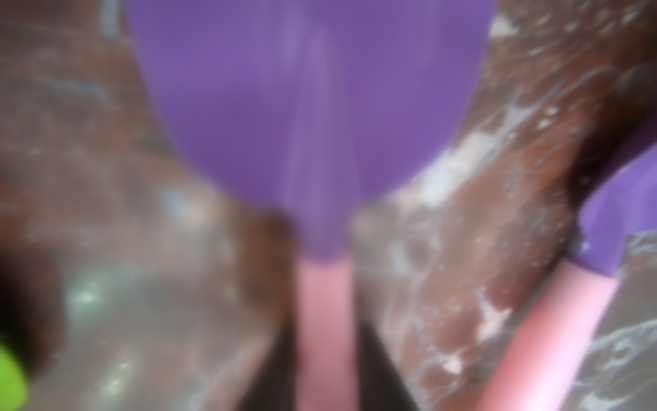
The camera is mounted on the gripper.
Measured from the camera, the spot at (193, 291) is 8.0 cm away.
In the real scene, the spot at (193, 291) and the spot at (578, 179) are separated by 14.5 cm, point to point.
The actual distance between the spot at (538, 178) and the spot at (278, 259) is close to 9.7 cm.
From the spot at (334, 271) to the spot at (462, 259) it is 5.8 cm.
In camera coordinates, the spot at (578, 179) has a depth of 8.5 cm.
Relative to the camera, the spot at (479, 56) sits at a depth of 6.2 cm.
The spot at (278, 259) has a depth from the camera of 8.0 cm.
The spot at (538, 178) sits 8.2 cm from the camera.
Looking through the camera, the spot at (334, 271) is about 7.1 cm away.
